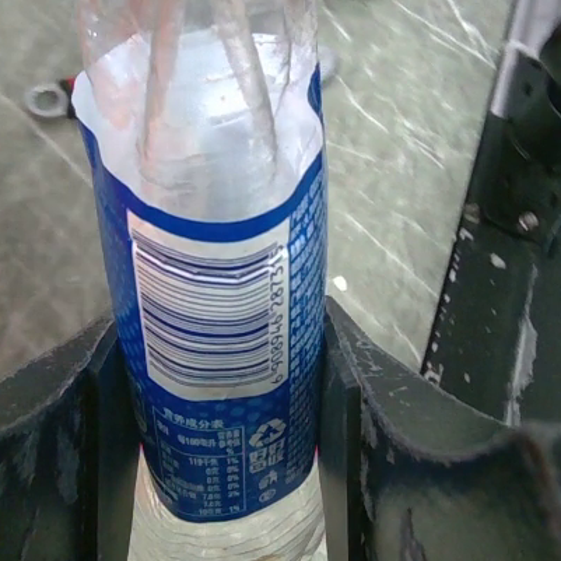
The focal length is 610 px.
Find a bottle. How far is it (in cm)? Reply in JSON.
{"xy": [197, 83], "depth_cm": 8.2}
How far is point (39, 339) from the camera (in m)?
0.384
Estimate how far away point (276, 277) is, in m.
0.095
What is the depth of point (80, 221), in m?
0.426
